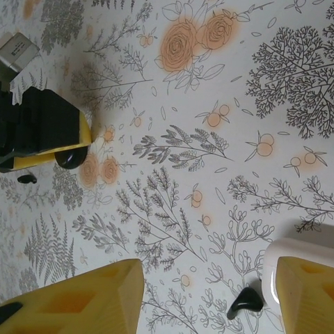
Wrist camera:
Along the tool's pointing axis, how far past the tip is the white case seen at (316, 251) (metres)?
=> 0.041 metres
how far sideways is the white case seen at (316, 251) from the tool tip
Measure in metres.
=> 0.057 metres to the right
